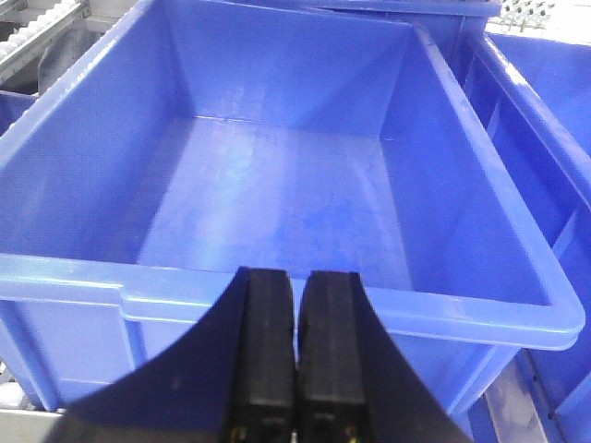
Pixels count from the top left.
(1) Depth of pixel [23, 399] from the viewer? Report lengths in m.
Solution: 0.349 metres
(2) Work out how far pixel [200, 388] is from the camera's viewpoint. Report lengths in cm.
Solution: 6.7 centimetres
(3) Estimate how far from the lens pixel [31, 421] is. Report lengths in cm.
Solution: 32.3 centimetres
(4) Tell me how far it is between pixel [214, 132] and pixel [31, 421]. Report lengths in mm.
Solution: 428 millimetres
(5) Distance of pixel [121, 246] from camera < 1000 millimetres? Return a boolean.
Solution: true
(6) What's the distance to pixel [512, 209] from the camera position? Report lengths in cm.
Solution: 30.7 centimetres
